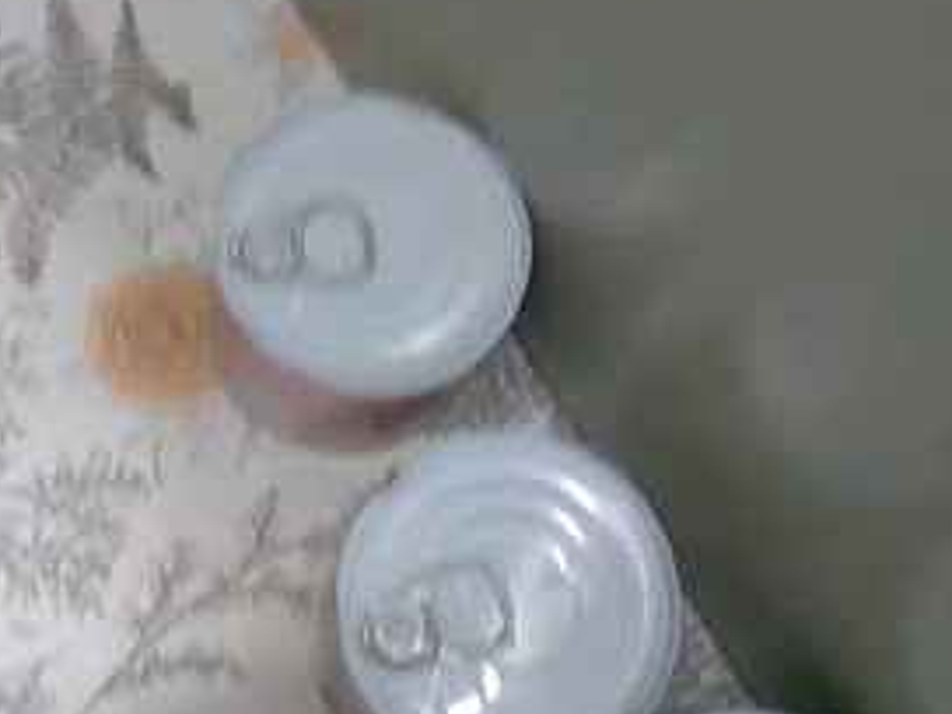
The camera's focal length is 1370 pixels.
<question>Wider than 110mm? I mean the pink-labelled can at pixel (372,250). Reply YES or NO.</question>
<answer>NO</answer>
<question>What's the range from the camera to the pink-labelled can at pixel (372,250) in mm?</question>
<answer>The camera is 318mm from the pink-labelled can at pixel (372,250).</answer>
